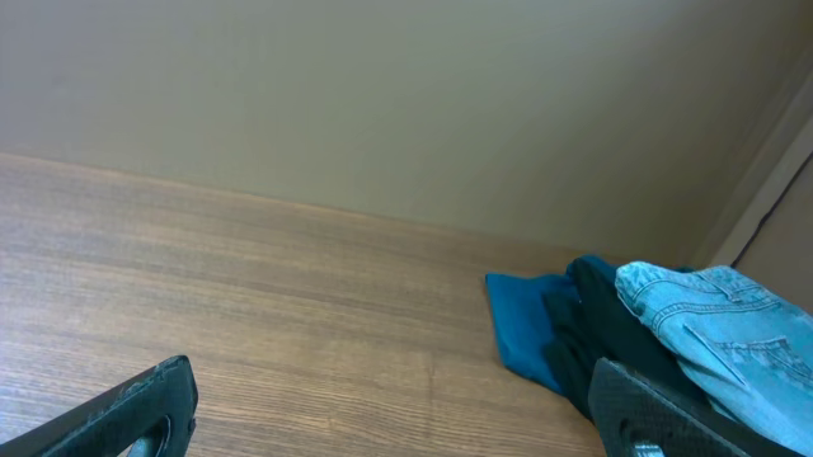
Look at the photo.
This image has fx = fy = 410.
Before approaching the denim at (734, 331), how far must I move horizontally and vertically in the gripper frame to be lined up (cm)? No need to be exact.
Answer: The sideways and vertical offset from the gripper's axis to the denim at (734, 331) is 32 centimeters to the right and 18 centimeters down.
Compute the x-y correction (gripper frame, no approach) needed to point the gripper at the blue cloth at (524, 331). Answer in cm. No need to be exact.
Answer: The alignment correction needed for the blue cloth at (524, 331) in the gripper's own frame is 12 centimeters to the right and 20 centimeters down.
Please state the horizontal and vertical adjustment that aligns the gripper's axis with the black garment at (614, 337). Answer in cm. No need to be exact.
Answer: The alignment correction needed for the black garment at (614, 337) in the gripper frame is 19 centimeters to the right and 17 centimeters down.
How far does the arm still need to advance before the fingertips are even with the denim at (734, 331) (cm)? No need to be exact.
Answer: 24 centimeters forward.
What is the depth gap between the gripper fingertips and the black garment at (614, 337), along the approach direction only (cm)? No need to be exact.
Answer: 22 centimeters from the fingertips.
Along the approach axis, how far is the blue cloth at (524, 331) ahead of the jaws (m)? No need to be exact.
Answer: About 0.27 meters, forward only.
